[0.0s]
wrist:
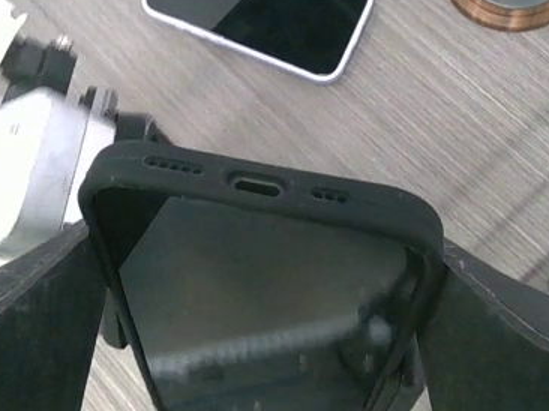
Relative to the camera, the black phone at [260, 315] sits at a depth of 139 mm.
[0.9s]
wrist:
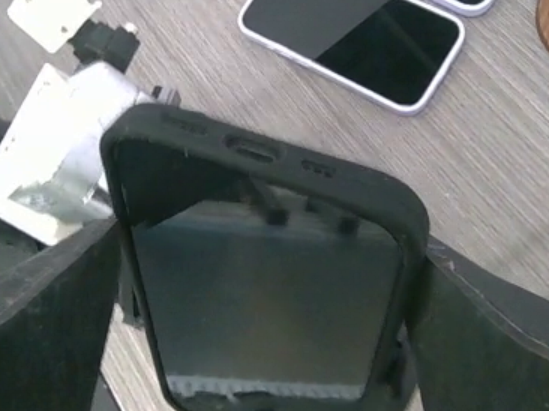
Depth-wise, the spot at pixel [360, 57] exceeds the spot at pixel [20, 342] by 299 mm.
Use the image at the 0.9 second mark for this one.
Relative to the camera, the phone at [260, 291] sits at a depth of 146 mm.
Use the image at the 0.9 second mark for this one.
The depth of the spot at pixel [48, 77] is 172 mm.
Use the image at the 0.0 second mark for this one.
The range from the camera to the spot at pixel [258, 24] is 385 mm.
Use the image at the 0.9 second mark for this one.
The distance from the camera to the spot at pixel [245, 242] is 136 mm.
